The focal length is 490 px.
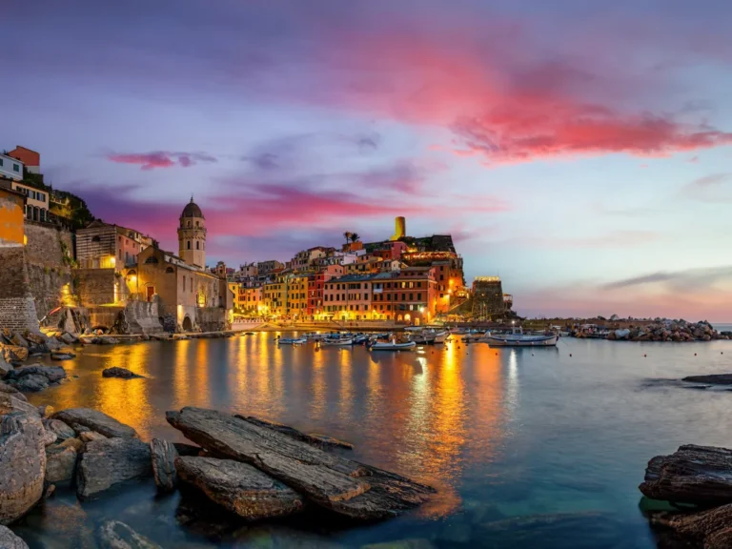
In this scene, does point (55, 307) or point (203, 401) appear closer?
point (203, 401)

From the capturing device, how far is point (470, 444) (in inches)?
552

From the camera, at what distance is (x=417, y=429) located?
1570cm

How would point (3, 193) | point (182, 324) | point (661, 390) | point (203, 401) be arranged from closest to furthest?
point (203, 401) < point (661, 390) < point (3, 193) < point (182, 324)

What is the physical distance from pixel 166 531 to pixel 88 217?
233 ft

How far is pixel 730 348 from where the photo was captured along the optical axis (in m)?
56.0

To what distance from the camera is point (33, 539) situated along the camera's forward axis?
7723mm

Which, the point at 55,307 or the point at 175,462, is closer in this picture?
the point at 175,462

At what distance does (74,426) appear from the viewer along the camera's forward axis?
12375mm

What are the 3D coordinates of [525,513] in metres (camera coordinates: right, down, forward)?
(3.05, 4.55, 9.32)

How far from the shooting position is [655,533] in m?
8.53

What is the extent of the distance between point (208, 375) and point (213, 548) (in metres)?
23.0

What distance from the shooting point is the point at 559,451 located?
13.6 metres

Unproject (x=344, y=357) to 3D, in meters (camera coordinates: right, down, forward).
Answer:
(-1.78, 6.94, 40.66)

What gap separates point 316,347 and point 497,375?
20.9 metres

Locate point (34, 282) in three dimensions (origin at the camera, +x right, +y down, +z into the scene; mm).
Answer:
(-31796, 778, 46906)

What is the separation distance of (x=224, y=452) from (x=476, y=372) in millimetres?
24541

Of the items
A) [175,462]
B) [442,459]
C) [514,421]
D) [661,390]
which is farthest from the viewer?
[661,390]

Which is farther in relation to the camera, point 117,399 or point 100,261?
point 100,261

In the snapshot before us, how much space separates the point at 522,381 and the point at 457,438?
1529 centimetres

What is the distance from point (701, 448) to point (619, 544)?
3.20 m

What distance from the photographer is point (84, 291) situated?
2192 inches

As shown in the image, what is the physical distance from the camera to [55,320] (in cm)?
4903
